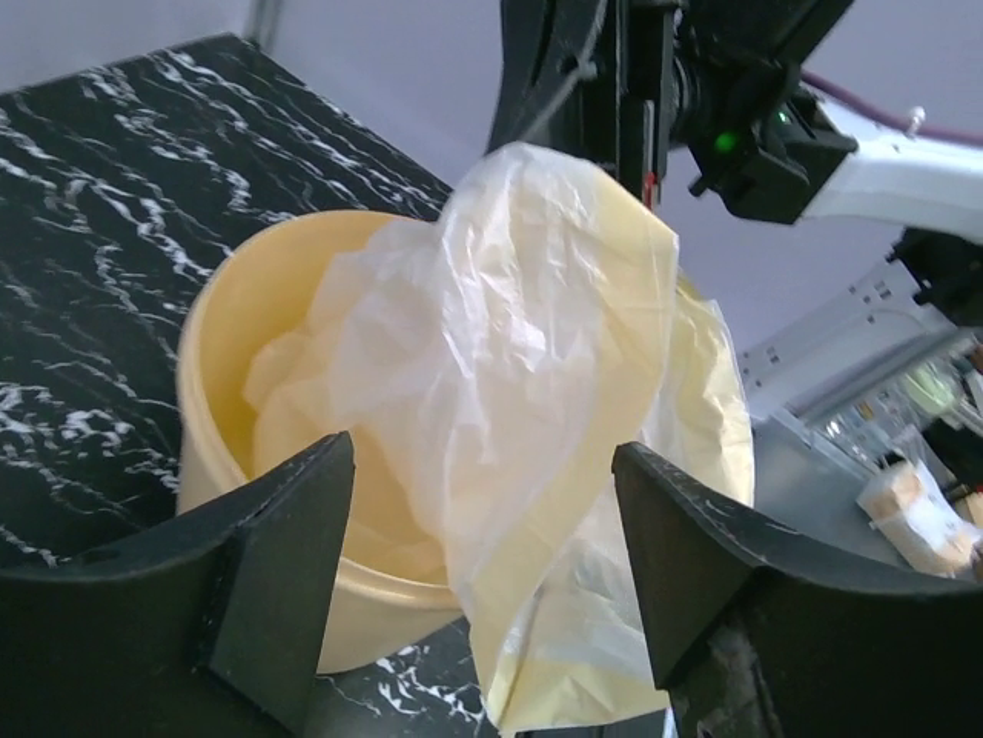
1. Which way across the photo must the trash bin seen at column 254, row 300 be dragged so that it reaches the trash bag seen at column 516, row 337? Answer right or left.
Right.
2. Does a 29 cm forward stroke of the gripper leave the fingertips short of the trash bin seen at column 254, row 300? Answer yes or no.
No.
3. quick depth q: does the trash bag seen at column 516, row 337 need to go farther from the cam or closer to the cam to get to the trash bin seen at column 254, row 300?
Farther.
